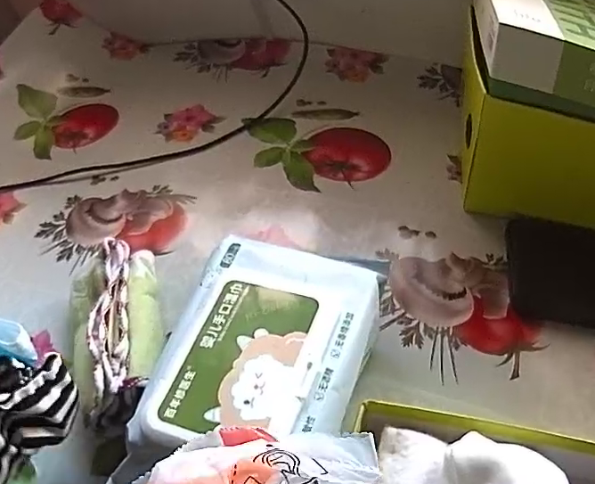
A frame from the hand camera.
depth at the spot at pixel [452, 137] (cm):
43.7
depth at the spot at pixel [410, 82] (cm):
49.2
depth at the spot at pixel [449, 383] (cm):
29.1
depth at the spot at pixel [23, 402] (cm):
22.8
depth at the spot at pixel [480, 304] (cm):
32.6
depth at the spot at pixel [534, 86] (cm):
29.2
